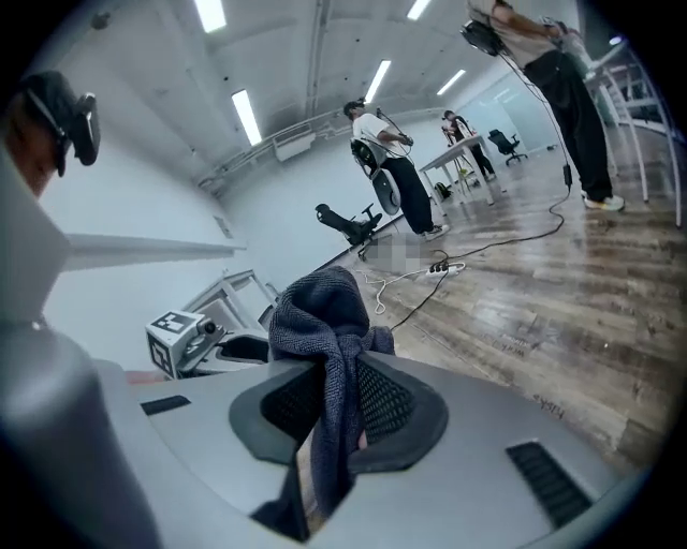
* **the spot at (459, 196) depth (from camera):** 7 ft
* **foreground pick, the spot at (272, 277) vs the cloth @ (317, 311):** the cloth @ (317, 311)
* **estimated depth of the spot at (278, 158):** 9 ft
